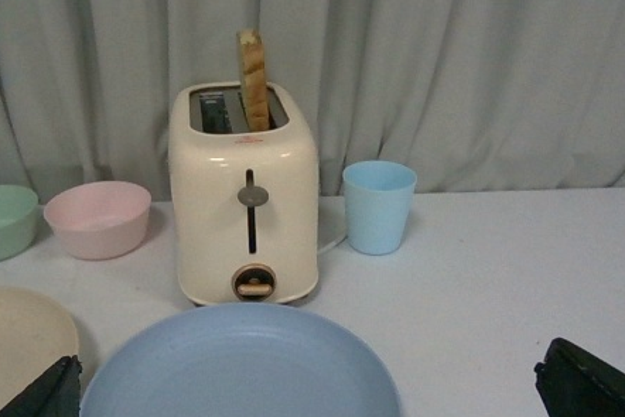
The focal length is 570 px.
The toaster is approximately 5.0 inches in width.
